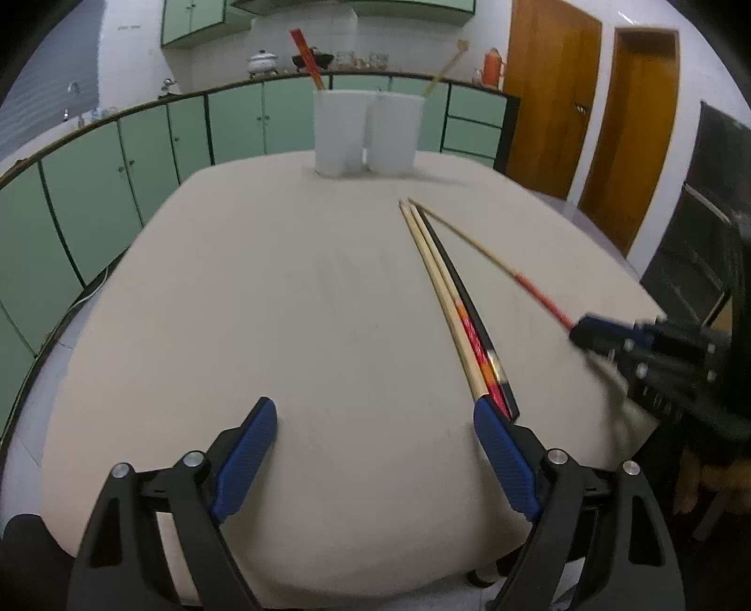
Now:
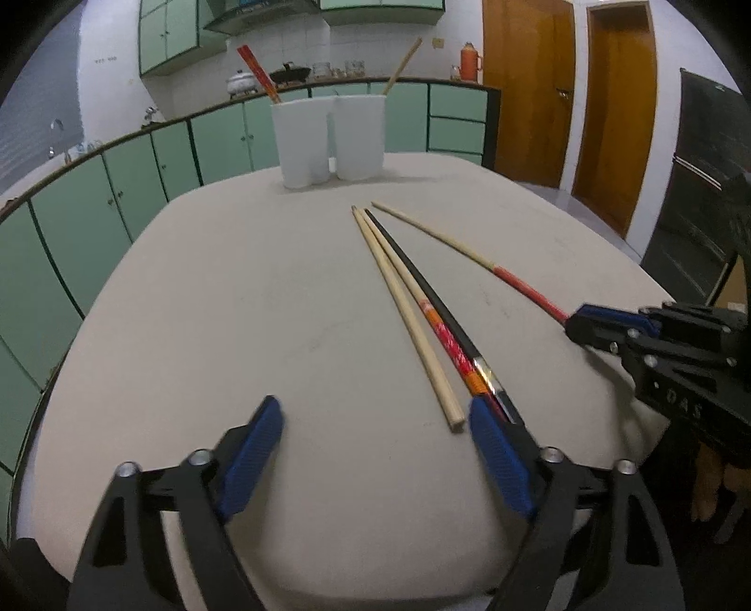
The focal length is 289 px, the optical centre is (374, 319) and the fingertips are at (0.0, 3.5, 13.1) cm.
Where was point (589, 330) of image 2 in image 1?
[591, 337]
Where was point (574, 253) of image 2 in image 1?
[584, 268]
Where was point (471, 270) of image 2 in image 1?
[494, 273]
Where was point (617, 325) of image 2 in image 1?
[616, 334]
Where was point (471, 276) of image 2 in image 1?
[495, 279]
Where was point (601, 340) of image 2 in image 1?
[601, 346]
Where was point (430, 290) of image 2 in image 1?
[464, 291]
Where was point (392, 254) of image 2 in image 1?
[436, 255]
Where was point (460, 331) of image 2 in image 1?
[484, 332]
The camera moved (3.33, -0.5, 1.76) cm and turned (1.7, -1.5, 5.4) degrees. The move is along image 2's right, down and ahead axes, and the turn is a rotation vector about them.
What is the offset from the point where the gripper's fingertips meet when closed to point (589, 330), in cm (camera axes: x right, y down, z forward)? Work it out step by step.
Same point in image 1: (591, 337)
Lens distortion: too large to triangulate
Estimated depth ~ 13.4 cm
Right of the camera ~ 12.5 cm
Down from the camera ~ 0.6 cm
From the fingertips = (right, down, depth) - fingertips = (12.5, 0.6, 13.4) - (0.0, 3.5, 13.1) = (12.5, -2.9, 0.3) cm
If I closed now, would that point be between the fingertips? no
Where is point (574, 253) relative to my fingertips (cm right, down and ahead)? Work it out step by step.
Same point in image 1: (584, 268)
Lens distortion: too large to triangulate
Estimated depth ~ 22.7 cm
Right of the camera ~ 19.5 cm
Down from the camera ~ -6.5 cm
From the fingertips = (right, down, depth) - fingertips = (19.5, -6.5, 22.7) - (0.0, 3.5, 13.1) = (19.5, -10.0, 9.6) cm
If I closed now, would that point be between the fingertips? no
